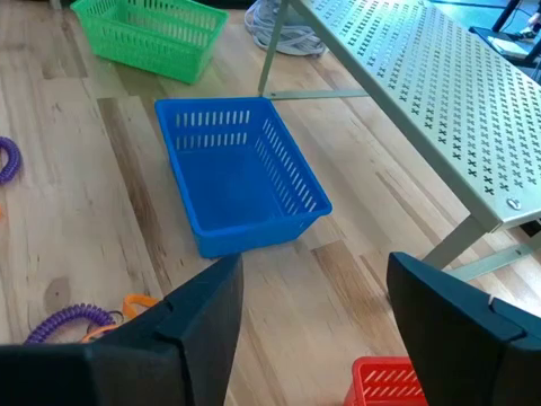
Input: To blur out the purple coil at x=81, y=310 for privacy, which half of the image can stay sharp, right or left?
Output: right
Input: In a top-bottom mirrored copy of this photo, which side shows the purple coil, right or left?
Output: left
